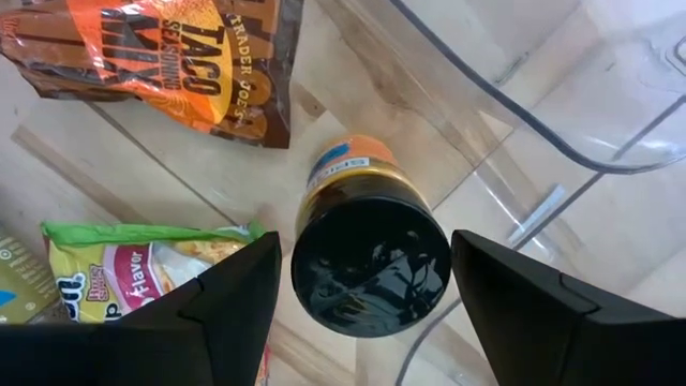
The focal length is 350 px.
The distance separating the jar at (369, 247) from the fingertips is 1.5 cm.
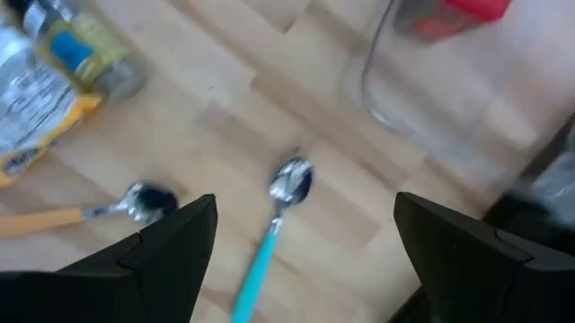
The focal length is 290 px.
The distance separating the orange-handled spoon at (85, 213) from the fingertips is 26.8 cm.
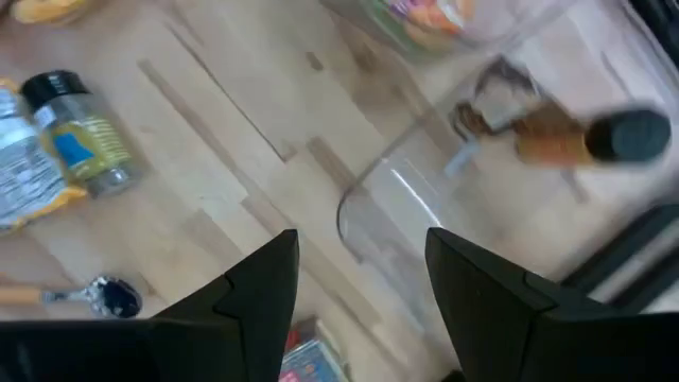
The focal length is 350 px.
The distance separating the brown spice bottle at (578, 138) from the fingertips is 23.6 cm.
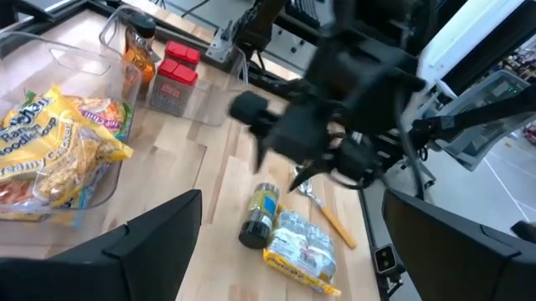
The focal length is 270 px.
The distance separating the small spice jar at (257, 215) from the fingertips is 31.7 cm.
